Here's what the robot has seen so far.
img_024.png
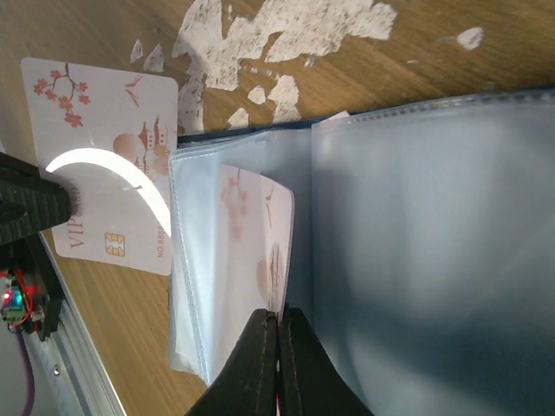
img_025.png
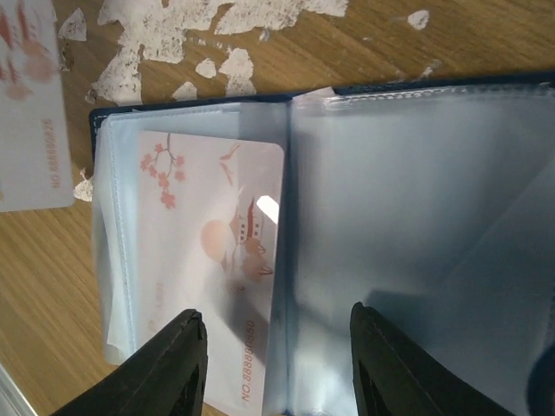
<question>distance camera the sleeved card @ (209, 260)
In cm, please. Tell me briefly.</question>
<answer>Maybe 10.4 centimetres.</answer>
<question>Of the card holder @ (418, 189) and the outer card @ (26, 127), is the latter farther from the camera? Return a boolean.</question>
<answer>True</answer>
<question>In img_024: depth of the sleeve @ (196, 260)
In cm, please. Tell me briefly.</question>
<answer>About 13.5 centimetres.</answer>
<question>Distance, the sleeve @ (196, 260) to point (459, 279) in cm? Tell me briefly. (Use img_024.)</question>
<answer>Just about 9.3 centimetres.</answer>
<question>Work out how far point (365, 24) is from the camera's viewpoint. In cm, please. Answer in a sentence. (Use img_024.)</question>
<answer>That's 8.8 centimetres.</answer>
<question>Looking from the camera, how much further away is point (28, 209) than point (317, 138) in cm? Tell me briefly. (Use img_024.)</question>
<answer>Roughly 3.6 centimetres farther from the camera.</answer>
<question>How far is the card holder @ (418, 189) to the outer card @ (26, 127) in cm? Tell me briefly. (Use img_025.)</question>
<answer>Straight line: 11.8 centimetres.</answer>
